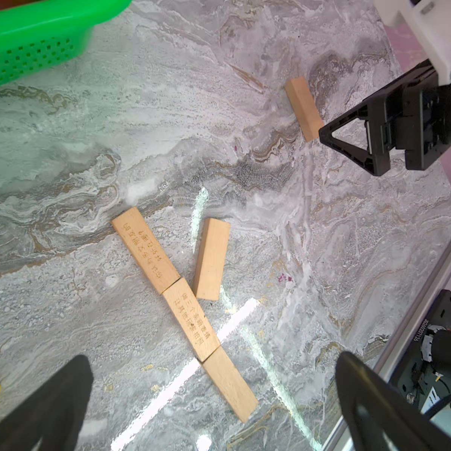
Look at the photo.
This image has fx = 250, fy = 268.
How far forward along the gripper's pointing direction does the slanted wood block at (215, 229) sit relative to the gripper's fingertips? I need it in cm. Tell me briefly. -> 16.4 cm more.
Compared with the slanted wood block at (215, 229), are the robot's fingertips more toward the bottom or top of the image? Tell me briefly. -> The robot's fingertips are nearer the bottom of the image than the slanted wood block at (215, 229).
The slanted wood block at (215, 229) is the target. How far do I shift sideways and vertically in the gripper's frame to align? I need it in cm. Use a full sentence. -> The gripper should go 0.2 cm to the right and 3.5 cm down.
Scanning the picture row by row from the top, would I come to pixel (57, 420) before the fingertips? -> No.
